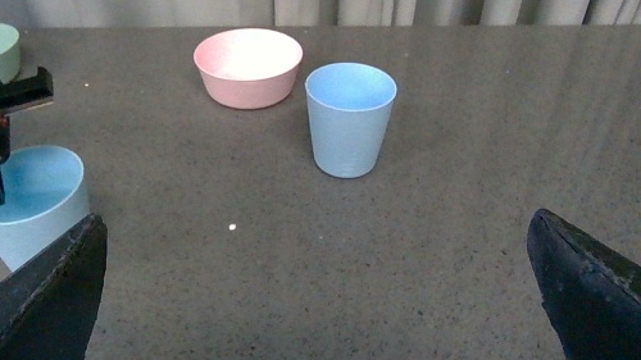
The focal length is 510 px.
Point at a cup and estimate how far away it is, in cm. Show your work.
Pixel: (351, 95)
Opposite edges: (351, 63), (351, 177)
Apparent span = 177 - 63 = 114 px
Actual span ~ 10.4 cm
Distance = focal length * actual span / apparent span = 510 * 10.4 / 114 = 46.5 cm
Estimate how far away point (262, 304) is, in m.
0.354
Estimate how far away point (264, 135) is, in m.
0.521
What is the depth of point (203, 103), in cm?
57.5
